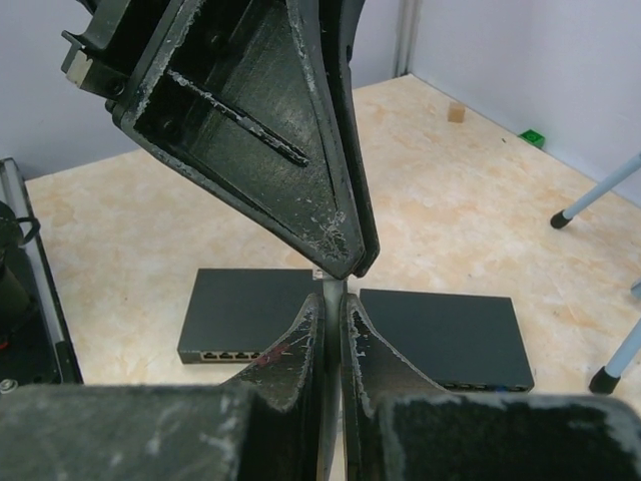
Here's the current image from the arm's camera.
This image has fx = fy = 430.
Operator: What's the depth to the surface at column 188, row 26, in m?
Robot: Around 0.126 m.
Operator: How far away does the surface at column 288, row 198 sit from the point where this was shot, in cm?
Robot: Around 13.4 cm.
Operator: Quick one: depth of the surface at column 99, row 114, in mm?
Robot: Around 674 mm.
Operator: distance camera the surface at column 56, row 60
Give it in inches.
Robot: Around 23.8 in.
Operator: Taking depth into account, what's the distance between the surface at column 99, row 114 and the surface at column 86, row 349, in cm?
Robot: Around 39.8 cm.
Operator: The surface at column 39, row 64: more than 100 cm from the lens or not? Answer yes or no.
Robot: No.
